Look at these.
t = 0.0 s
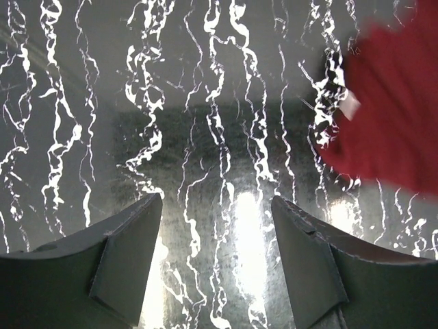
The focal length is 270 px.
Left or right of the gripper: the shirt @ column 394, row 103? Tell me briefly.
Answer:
In this image, the shirt @ column 394, row 103 sits on the gripper's right.
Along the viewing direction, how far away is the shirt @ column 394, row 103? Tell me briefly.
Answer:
The camera is separated from the shirt @ column 394, row 103 by 393 mm.
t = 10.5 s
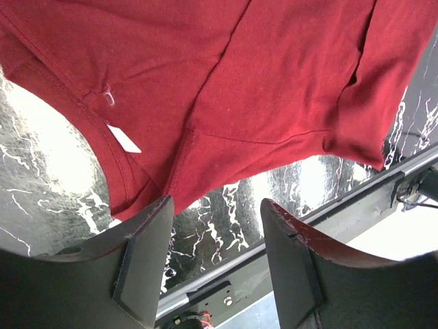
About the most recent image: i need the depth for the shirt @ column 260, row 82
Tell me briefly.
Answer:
The estimated depth of the shirt @ column 260, row 82 from the camera is 280 mm.
